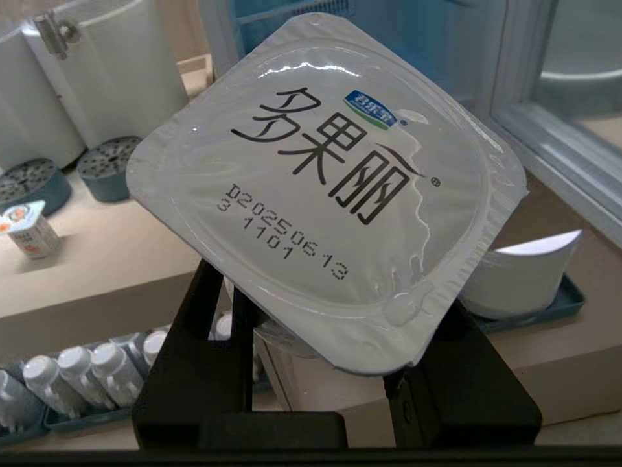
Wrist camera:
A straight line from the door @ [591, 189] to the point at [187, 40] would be 81 cm long.
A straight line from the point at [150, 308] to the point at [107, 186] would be 22 cm long.
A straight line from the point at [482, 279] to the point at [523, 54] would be 48 cm long.
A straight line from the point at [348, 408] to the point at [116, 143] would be 67 cm long.
